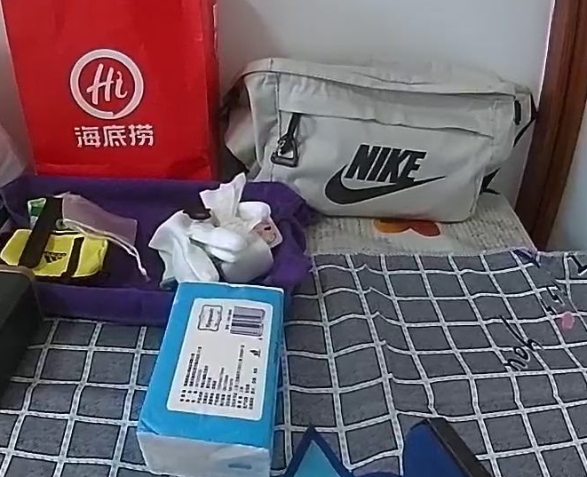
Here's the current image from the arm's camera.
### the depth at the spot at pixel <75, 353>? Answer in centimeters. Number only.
44.6

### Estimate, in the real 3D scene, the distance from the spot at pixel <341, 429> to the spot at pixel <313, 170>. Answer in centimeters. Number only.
31.5

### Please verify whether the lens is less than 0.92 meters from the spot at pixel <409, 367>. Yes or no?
Yes.

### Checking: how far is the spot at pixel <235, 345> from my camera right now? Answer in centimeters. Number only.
39.8

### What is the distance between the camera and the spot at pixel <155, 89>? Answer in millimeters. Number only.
584

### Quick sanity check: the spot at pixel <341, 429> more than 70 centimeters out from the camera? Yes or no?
No.

